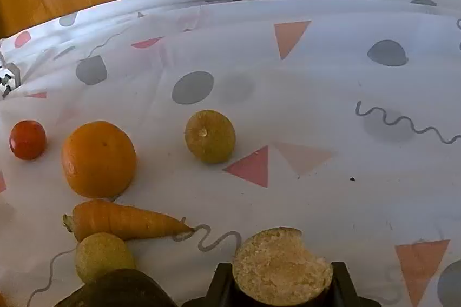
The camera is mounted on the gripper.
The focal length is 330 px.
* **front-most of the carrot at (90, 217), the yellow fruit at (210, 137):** carrot
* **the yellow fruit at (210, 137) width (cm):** 2.8
